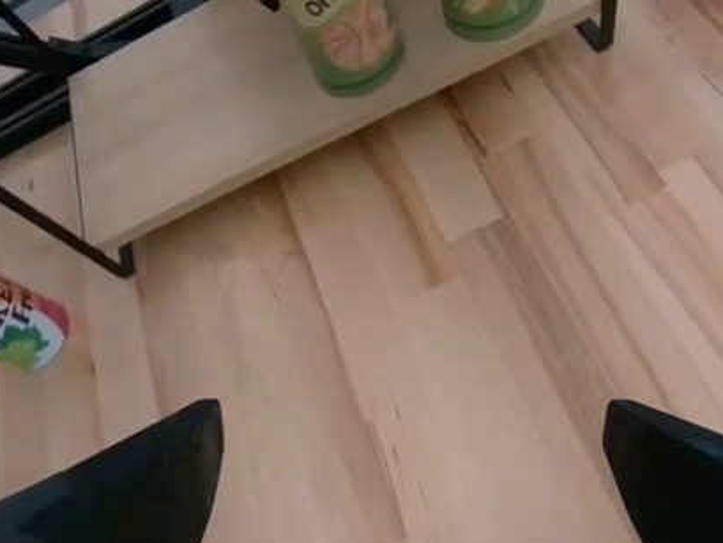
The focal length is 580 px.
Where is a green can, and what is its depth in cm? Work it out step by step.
Position in the image: (350, 36)
Edge pixels: (303, 47), (403, 47)
Size in pixels = 403 - 303 = 100 px
Actual size ≈ 6.9 cm
Distance from the camera = focal length × actual size / size in pixels = 580 × 6.9 / 100 = 40.0 cm
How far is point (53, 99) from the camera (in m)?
0.553
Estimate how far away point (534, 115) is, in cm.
40.5
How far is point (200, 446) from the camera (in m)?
0.092
